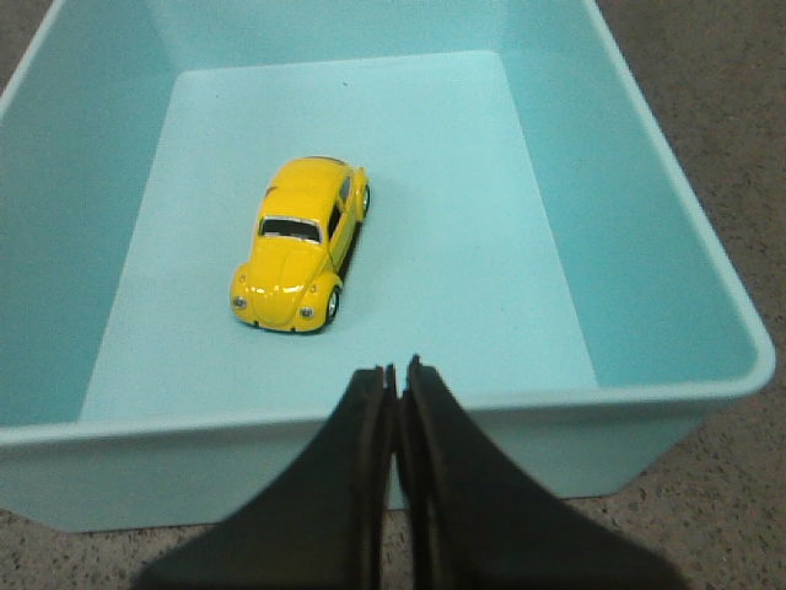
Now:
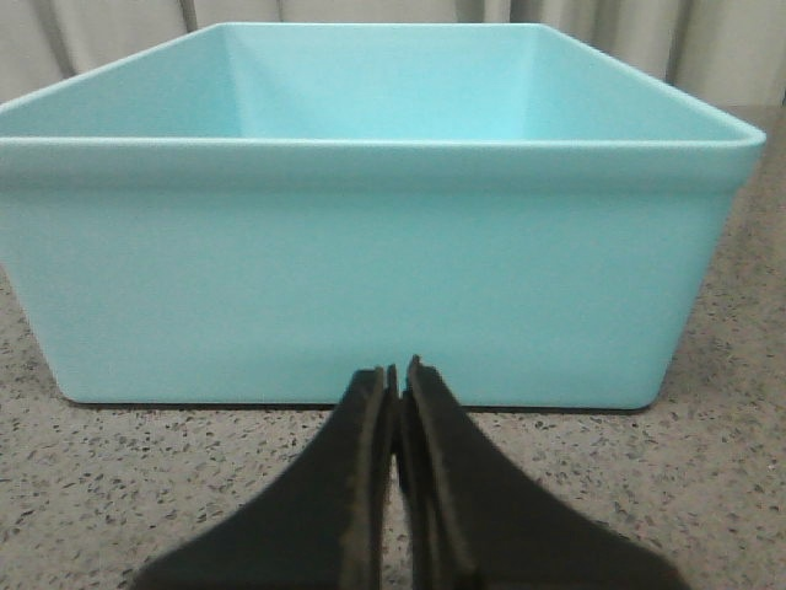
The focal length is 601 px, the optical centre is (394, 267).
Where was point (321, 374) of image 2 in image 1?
hidden
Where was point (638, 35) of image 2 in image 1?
out of view
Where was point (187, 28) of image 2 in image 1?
out of view
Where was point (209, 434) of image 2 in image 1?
hidden
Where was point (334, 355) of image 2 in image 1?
hidden
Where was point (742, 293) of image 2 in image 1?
hidden
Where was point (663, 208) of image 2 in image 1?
[651, 422]
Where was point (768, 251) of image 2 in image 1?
[763, 212]
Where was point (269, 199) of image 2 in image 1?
[218, 449]
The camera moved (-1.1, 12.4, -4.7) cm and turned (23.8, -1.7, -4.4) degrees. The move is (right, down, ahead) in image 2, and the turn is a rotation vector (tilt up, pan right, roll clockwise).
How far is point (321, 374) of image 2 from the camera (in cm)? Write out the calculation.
Match in image 1: hidden, so can't triangulate
Estimated depth ≈ 21.0 cm
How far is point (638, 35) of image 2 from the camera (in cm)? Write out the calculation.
Match in image 1: out of view, so can't triangulate
Estimated depth ≈ 64.1 cm
